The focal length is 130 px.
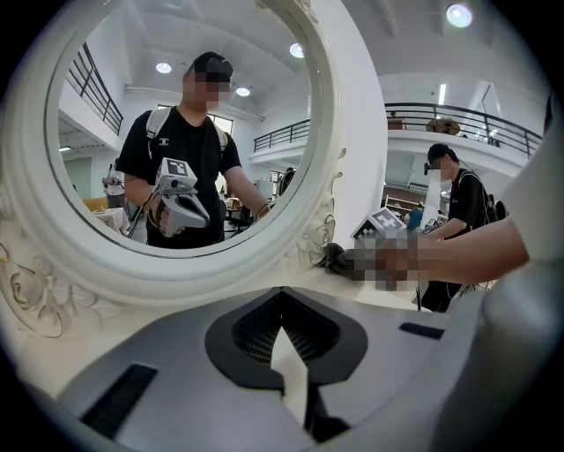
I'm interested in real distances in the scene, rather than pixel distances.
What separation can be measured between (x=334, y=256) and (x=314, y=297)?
302mm

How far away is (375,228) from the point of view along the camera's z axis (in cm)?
22.2

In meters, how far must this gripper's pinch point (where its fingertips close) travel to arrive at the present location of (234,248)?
0.116

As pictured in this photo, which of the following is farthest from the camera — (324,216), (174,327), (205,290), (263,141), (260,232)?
(263,141)

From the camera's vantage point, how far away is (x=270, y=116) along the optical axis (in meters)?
4.859

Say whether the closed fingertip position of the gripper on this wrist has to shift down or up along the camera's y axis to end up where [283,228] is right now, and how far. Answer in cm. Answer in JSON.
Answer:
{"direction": "up", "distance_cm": 4.8}

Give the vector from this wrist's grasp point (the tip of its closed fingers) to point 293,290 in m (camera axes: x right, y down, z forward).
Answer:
(0.001, -0.003, -0.014)

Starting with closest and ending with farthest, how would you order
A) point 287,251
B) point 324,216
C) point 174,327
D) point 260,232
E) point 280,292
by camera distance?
1. point 174,327
2. point 280,292
3. point 260,232
4. point 287,251
5. point 324,216

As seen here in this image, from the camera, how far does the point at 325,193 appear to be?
28.0 cm

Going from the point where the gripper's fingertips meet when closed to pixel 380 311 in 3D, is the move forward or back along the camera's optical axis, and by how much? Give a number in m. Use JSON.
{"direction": "back", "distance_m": 0.050}

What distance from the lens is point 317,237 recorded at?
30.5 cm

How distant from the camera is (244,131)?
16.937 feet

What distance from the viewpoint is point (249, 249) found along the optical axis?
0.644ft

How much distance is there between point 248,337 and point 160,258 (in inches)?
5.48

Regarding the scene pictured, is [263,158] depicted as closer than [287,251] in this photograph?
No

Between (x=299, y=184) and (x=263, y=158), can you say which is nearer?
(x=299, y=184)

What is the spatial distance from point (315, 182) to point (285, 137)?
5.744 meters

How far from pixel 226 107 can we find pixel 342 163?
6.162 meters

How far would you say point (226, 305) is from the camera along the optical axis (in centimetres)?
7.2

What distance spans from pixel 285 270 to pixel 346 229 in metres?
0.279

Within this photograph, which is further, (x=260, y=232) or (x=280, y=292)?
(x=260, y=232)

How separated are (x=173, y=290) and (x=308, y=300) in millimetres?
145

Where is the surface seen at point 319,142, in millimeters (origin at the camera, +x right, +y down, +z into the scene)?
(81, -176, 254)

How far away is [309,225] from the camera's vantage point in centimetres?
28.1

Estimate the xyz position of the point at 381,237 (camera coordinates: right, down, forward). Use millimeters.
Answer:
(187, 24, 215)

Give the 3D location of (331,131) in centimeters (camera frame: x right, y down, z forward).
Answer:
(10.6, -19.7, 23.7)

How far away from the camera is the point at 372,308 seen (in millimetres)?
64
